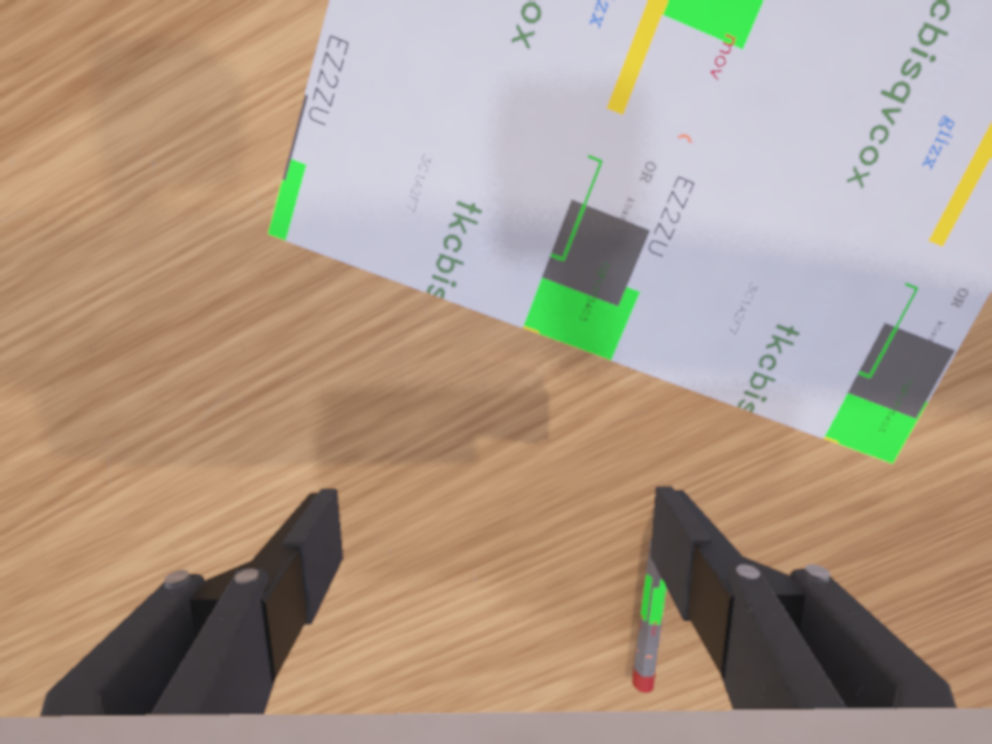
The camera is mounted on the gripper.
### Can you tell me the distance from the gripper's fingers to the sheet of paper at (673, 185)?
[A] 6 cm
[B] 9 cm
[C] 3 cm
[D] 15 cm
D

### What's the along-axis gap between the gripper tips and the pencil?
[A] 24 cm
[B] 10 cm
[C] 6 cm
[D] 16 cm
C

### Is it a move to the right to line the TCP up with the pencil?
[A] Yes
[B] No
A

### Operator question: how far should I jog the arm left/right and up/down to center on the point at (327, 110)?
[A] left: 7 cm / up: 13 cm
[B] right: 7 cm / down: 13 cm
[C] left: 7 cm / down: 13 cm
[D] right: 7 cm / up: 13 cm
A

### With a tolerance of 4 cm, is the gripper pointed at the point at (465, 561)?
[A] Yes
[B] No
B

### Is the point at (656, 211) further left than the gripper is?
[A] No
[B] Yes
A

